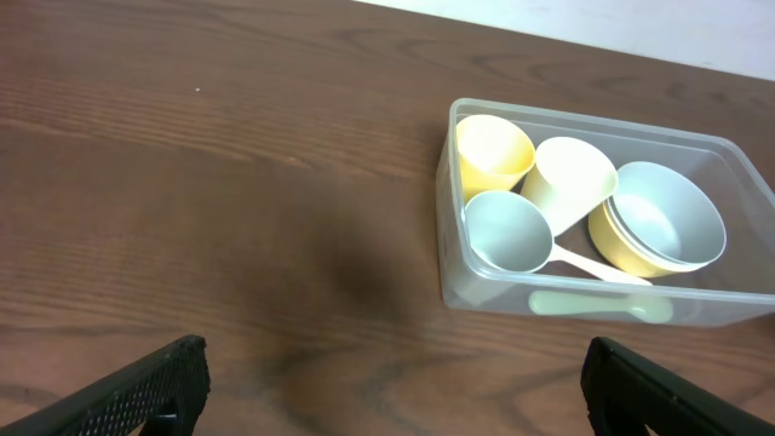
Is the container at 722,294 still farther away than 10 centimeters along the line the tool tip is pointing?
[A] Yes [B] No
A
to reach the container at 722,294 do the jaws go right?
[A] Yes [B] No
A
